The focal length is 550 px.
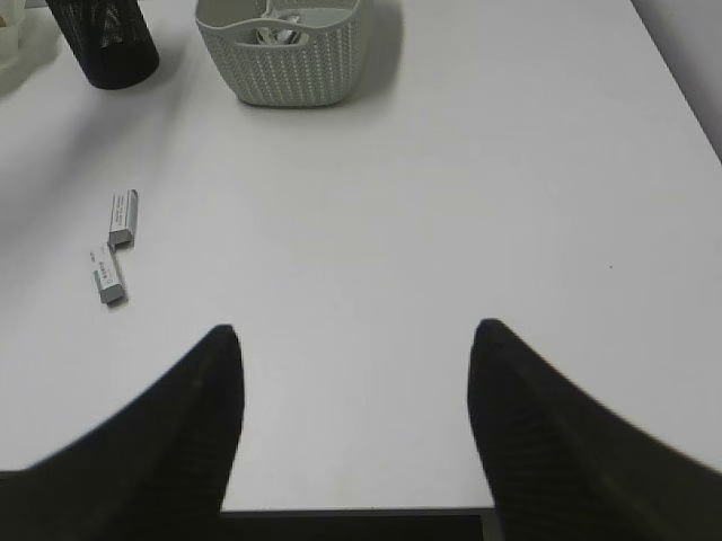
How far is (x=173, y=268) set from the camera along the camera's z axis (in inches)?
16.62

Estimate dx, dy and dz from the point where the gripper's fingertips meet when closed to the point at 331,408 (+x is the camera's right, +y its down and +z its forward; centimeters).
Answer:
(-1.9, 7.3, 22.4)

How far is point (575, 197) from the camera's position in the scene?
1.424ft

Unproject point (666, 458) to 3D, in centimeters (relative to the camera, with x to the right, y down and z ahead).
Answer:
(3.9, 2.7, 7.1)

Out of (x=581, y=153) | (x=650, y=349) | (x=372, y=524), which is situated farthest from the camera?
(x=581, y=153)

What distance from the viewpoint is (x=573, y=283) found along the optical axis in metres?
0.387

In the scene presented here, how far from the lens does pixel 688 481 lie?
0.065 meters

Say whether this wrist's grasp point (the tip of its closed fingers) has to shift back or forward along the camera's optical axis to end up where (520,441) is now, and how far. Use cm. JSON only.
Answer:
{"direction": "back", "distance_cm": 3.0}

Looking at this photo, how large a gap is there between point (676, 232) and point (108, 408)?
41.0 centimetres

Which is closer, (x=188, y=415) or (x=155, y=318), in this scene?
(x=188, y=415)

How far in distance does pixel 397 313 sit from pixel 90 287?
0.231m

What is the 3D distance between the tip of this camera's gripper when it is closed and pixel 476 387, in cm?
2.6

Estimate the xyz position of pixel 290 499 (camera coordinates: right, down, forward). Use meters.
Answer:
(-0.041, 0.142, 0.315)

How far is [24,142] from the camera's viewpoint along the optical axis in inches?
20.95

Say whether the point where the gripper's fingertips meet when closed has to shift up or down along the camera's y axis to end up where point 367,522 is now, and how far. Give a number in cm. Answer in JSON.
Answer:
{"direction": "down", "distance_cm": 12.8}

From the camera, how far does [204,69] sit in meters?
0.584

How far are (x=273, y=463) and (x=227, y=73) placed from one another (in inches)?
13.71

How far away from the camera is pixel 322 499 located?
0.314 m

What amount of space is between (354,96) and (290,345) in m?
0.269

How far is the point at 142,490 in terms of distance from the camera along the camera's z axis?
6.8 centimetres

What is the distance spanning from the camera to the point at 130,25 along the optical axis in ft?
1.811

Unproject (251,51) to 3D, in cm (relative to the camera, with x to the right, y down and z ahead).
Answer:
(-9.6, -17.0, 47.5)

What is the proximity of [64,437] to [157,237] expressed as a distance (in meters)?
0.160

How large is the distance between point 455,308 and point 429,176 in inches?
5.08

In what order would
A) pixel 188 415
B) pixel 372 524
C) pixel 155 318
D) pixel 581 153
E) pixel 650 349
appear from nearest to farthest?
1. pixel 188 415
2. pixel 372 524
3. pixel 650 349
4. pixel 155 318
5. pixel 581 153

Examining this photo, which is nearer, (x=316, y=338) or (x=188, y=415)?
(x=188, y=415)

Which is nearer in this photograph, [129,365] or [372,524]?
[372,524]
